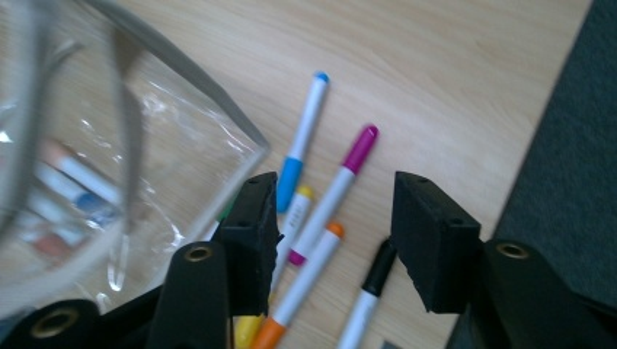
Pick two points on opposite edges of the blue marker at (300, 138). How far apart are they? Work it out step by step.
Actual size ≈ 13.6 cm
Endpoints: (278, 211), (322, 71)
Size in the image = sqrt((322 - 278)^2 + (211 - 71)^2) = 147 px
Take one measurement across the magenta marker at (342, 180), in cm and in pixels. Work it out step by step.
Actual size ≈ 13.4 cm
Endpoints: (294, 262), (374, 127)
Size in the image = sqrt((374 - 294)^2 + (262 - 127)^2) = 157 px
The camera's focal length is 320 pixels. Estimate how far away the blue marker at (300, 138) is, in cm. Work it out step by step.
Distance from the camera = focal length * actual size / size in the image = 320 * 13.6 / 147 = 29.6 cm
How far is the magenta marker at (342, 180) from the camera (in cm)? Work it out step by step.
Distance from the camera = focal length * actual size / size in the image = 320 * 13.4 / 157 = 27.3 cm
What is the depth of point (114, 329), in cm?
6.0
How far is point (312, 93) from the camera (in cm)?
29.0
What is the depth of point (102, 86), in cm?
31.9
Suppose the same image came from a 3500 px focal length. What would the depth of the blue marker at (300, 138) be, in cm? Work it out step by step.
Distance from the camera = focal length * actual size / size in the image = 3500 * 13.6 / 147 = 323.8 cm
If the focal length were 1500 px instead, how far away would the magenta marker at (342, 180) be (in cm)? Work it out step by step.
Distance from the camera = focal length * actual size / size in the image = 1500 * 13.4 / 157 = 128.0 cm
